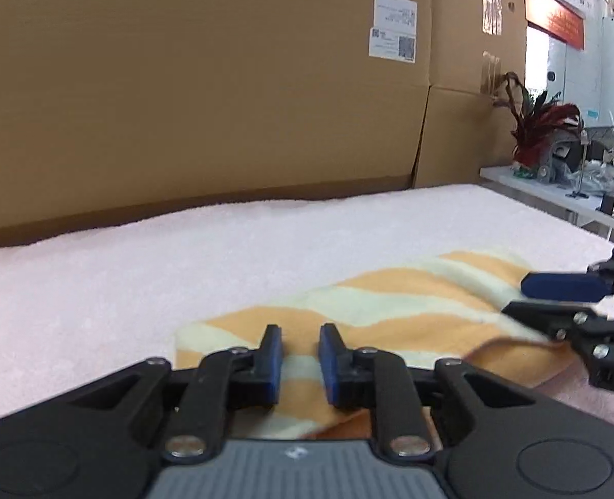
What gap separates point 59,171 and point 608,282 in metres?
0.487

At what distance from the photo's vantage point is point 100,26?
0.967 feet

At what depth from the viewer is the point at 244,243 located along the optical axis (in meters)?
0.357

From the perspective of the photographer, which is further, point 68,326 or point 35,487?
point 68,326

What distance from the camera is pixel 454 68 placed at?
0.519 metres

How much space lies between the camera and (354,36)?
0.423m

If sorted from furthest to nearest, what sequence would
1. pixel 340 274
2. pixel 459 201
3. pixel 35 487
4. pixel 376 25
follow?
pixel 459 201 → pixel 376 25 → pixel 340 274 → pixel 35 487

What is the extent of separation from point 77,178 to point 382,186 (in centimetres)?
41.5

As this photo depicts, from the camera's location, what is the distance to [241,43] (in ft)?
1.217

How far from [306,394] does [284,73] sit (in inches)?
15.28

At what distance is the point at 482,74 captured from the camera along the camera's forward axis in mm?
560

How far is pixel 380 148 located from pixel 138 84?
334 millimetres

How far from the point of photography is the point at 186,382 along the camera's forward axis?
8.7 centimetres

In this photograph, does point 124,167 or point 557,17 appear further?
point 557,17

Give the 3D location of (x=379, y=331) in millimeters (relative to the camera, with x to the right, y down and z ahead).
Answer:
(30, 34, 152)

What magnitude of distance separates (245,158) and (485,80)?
44.9cm

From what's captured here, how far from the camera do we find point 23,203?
1.096 ft

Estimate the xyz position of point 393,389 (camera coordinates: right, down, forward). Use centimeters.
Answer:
(2.0, 3.2, 8.1)

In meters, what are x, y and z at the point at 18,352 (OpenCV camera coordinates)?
(-0.195, 0.071, 0.198)

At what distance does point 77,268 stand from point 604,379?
38.7 centimetres

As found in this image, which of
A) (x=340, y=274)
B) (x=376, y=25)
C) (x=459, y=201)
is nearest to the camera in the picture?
(x=340, y=274)

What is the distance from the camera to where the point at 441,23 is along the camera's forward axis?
47.1 centimetres

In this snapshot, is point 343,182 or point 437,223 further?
point 343,182
